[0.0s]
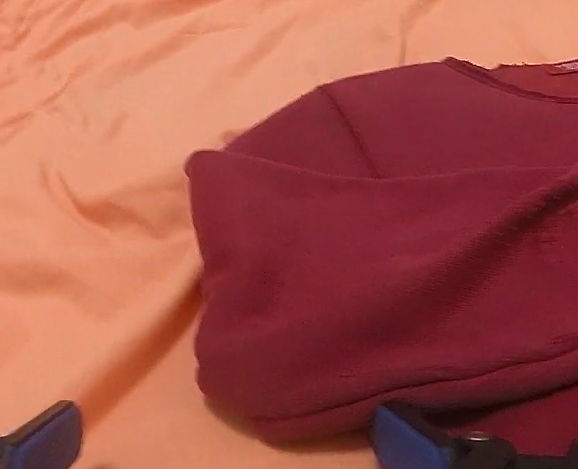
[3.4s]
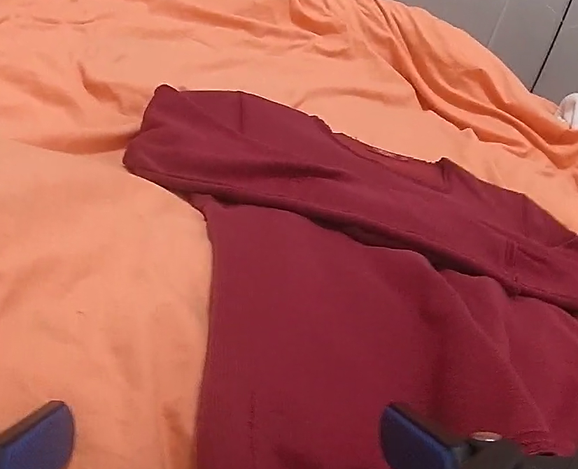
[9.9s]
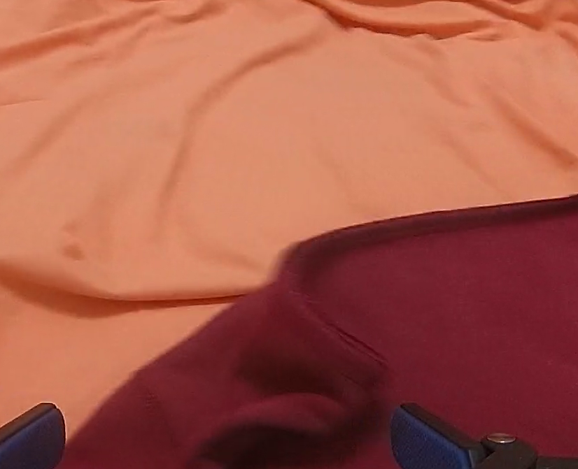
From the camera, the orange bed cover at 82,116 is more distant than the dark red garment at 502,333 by 21cm.
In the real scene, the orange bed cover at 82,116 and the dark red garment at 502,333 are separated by 39cm, point to point.
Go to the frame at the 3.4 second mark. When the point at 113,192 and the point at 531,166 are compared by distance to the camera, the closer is the point at 113,192.
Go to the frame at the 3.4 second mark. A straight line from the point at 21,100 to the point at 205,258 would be 32cm long.
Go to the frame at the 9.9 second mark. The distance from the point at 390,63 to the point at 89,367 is 44cm.
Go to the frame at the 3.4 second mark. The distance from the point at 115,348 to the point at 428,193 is 43cm.
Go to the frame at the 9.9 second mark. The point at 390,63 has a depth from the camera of 54cm.
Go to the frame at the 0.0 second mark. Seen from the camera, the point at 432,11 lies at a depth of 45cm.
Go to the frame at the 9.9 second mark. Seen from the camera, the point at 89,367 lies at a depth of 24cm.
